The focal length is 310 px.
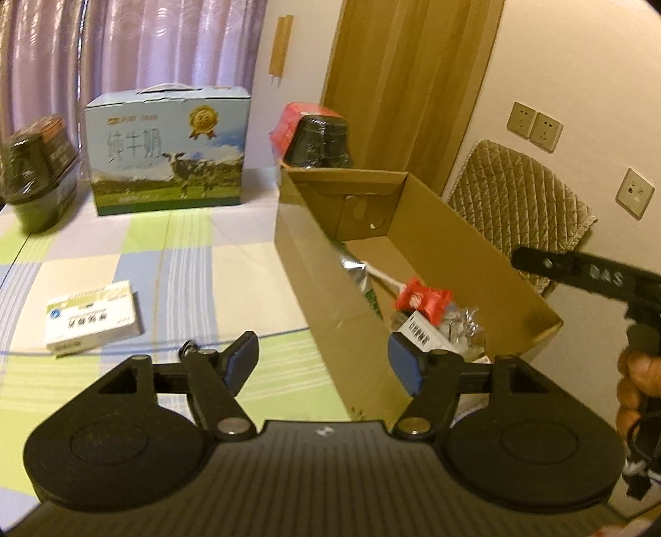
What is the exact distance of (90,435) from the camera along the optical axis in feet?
0.15

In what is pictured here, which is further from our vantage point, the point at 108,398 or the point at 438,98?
the point at 438,98

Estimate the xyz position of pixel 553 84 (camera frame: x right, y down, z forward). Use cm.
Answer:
(60.4, -47.2, 54.1)

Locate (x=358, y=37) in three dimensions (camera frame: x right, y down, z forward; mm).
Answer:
(75, -508, 557)

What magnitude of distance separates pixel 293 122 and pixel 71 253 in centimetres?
43.2

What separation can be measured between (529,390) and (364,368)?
0.18 m

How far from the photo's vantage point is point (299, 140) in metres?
0.48

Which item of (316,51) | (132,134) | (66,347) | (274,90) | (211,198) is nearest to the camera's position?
(66,347)

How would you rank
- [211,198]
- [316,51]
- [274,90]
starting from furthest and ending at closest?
[274,90] > [316,51] > [211,198]

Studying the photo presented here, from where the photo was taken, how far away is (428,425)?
0.197 feet

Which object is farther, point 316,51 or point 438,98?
point 438,98

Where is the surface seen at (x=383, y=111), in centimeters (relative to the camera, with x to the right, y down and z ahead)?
(14.9, -38.7, 70.9)

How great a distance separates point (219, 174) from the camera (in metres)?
0.49

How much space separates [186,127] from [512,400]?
1.647 feet

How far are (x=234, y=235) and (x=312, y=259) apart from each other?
0.673 ft

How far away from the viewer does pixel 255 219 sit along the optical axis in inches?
20.63

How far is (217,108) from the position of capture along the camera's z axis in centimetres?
41.3

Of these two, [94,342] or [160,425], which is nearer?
[160,425]

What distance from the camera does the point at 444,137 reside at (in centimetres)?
84.2

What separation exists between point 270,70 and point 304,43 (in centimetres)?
25.1

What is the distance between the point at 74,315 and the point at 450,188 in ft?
3.37

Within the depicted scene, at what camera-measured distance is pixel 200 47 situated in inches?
39.88

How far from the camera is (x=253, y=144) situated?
4.075ft
